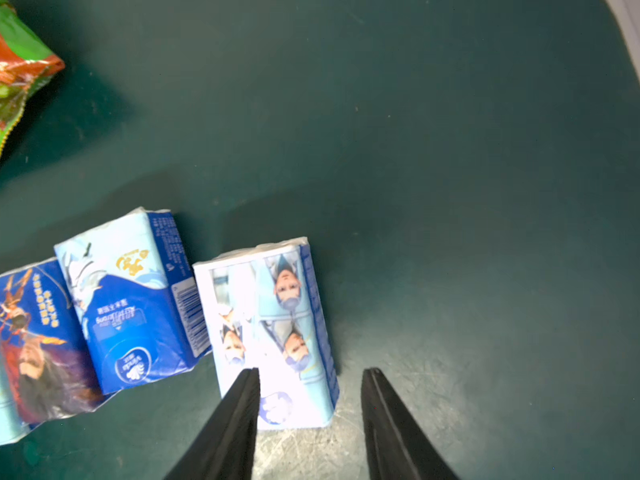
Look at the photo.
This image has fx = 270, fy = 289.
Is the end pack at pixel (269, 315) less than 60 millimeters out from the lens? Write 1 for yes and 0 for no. 0
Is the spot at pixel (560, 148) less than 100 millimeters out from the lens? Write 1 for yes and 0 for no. 0
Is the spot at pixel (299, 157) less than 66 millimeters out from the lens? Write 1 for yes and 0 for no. 0
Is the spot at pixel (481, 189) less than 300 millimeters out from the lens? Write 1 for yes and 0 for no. 1
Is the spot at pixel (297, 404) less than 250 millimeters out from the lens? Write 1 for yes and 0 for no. 1
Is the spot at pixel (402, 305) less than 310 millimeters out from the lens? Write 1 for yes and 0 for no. 1
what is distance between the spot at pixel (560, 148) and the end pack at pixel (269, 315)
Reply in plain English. About 149 millimeters.
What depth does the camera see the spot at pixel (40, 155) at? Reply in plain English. 150 millimeters, roughly.
